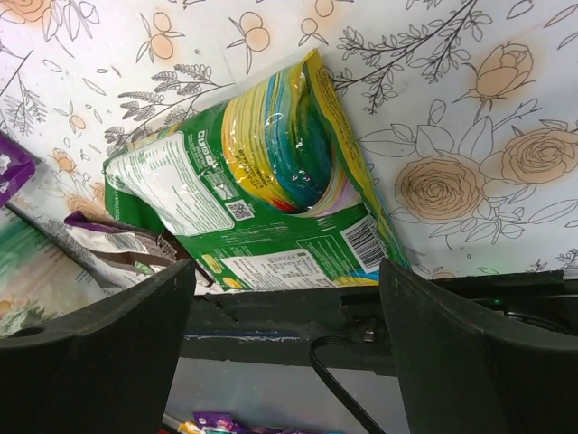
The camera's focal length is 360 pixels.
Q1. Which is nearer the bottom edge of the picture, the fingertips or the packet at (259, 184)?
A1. the fingertips

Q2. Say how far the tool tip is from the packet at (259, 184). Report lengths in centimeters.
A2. 4.0

